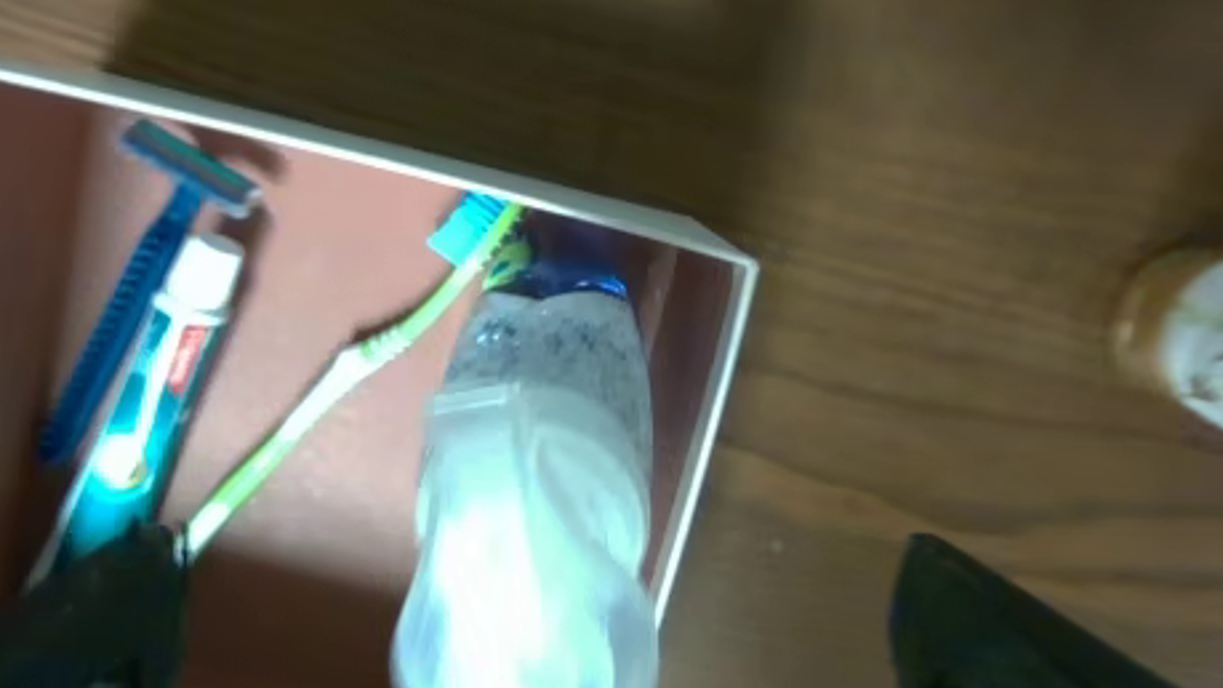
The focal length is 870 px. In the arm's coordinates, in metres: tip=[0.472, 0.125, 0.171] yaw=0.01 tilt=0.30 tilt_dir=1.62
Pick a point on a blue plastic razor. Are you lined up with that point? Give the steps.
Blue plastic razor: at (211, 182)
Going straight down, the gripper lands at: (543, 318)
Error right in the image ~ -0.096 m
Error up in the image ~ 0.043 m
Image right, in the arm's axes = (cos(yaw), sin(yaw)) = (cos(0.01), sin(0.01)) = (1.000, 0.010)
Image up, in the arm's axes = (-sin(yaw), cos(yaw)) = (-0.010, 1.000)
Move = error right * image right + error up * image up = -0.096 * (1.000, 0.010) + 0.043 * (-0.010, 1.000) = (-0.096, 0.042) m
Goal = tip + move = (0.472, 0.125) + (-0.096, 0.042) = (0.376, 0.167) m
Distance to move = sqrt((-0.096)**2 + 0.042**2) = 0.105 m
Lined up (within 0.02 m)? 0.105 >= 0.02, so no
